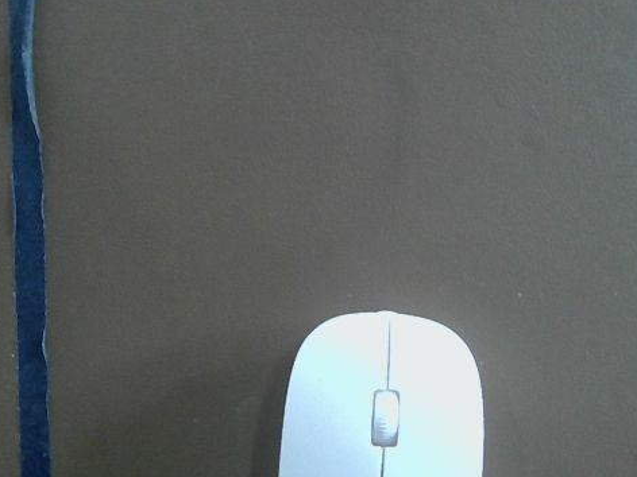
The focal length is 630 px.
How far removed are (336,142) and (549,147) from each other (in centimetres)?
6.3

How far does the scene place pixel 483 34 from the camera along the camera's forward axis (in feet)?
0.597

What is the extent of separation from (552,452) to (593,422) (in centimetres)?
1.5

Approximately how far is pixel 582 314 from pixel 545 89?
0.068 m

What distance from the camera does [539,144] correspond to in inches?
7.25

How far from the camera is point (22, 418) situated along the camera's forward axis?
19.6 centimetres

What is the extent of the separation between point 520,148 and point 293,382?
94 millimetres

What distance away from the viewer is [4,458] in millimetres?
198

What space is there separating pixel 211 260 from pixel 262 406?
0.157 feet

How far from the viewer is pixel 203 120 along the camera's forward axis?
0.612ft

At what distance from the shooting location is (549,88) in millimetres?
183

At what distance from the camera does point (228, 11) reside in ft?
0.602

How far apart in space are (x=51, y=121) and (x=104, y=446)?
3.99 inches

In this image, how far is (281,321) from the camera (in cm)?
19.1

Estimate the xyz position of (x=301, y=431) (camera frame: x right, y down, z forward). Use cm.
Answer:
(-0.5, 5.3, 17.1)

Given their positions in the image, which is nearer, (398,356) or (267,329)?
(398,356)

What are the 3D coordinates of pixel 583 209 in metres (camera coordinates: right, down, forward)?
(0.079, -0.009, 0.186)

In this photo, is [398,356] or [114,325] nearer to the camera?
[398,356]

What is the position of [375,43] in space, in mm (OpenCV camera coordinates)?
(17, -56, 183)

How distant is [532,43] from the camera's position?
18.2 centimetres
